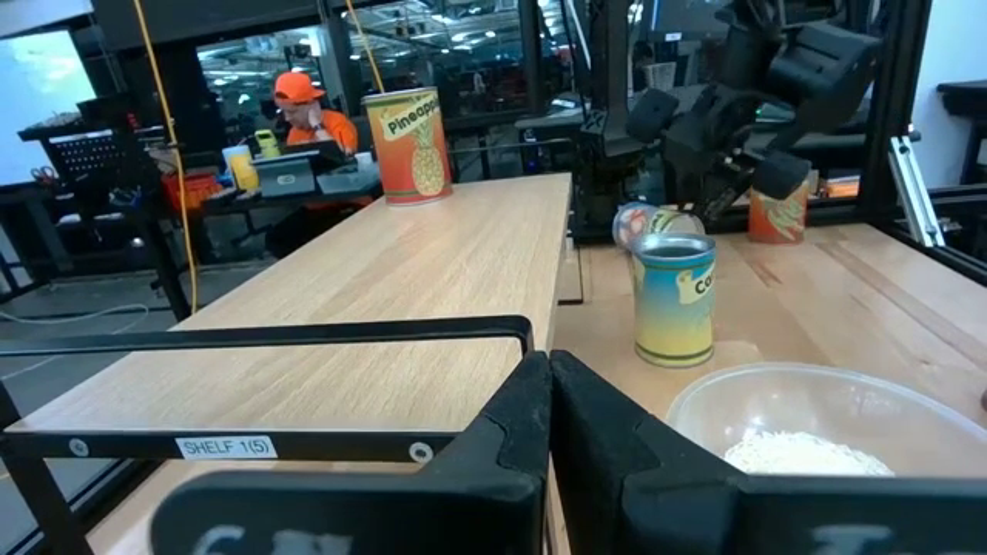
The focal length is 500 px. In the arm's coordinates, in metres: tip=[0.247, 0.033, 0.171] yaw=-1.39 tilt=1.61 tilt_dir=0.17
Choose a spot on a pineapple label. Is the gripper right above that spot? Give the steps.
Pineapple label: pixel (410, 145)
Where the gripper would land: (555, 491)
Gap right in the image ≈ -0.084 m
Gap up in the image ≈ 0.365 m
Image right, in the arm's axes = (cos(yaw), sin(yaw)) = (cos(-1.39), sin(-1.39)) = (0.180, -0.984)
Image up, in the arm's axes = (-sin(yaw), cos(yaw)) = (0.984, 0.180)
Move = gap right × image right + gap up × image up = -0.084 × (0.180, -0.984) + 0.365 × (0.984, 0.180) = (0.344, 0.148) m
New position = tip + move = (0.247, 0.033) + (0.344, 0.148) = (0.591, 0.181) m
Length of the move = √(0.344² + 0.148²) = 0.374 m
Lined up (within 0.02 m)? 0.374 ≥ 0.02, so no
